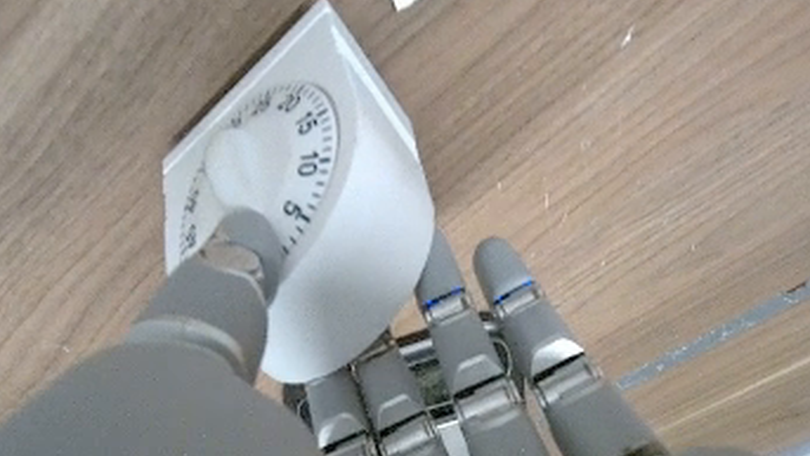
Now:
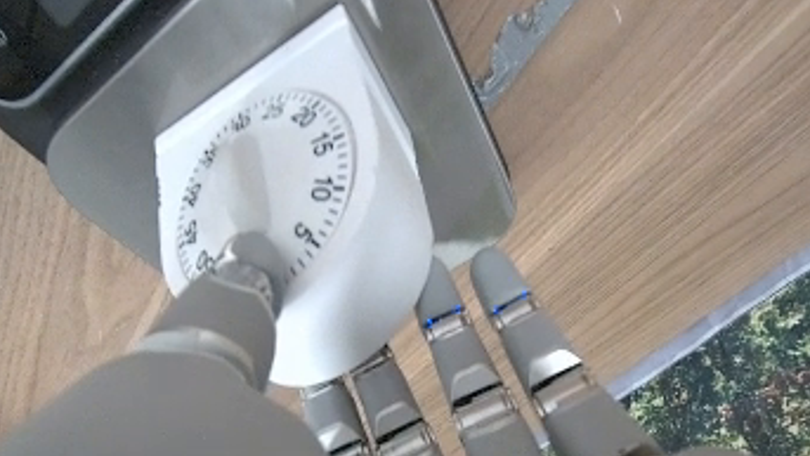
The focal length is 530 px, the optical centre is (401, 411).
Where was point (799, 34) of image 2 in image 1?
[670, 432]
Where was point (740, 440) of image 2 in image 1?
out of view
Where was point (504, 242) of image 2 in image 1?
out of view
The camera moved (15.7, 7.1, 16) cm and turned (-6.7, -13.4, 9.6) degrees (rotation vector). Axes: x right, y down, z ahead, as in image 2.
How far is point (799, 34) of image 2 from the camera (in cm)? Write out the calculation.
Same point in image 1: (670, 432)
Lens distortion: small, but non-square pixels can throw off triangulation
Estimated depth ~ 23.4 cm
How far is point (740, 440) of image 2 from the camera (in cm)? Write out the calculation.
Same point in image 1: out of view, so can't triangulate
Estimated depth ~ 37.2 cm
